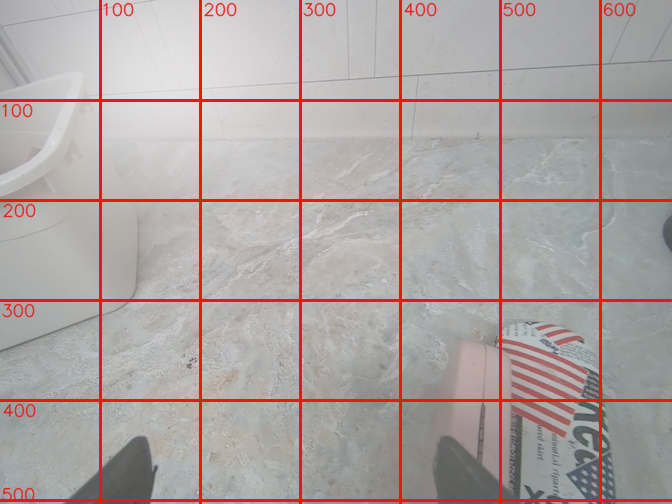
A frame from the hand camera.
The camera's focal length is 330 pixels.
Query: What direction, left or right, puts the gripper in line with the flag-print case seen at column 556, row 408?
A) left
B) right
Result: B) right
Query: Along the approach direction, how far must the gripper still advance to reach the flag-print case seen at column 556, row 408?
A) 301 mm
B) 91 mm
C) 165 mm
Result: B) 91 mm
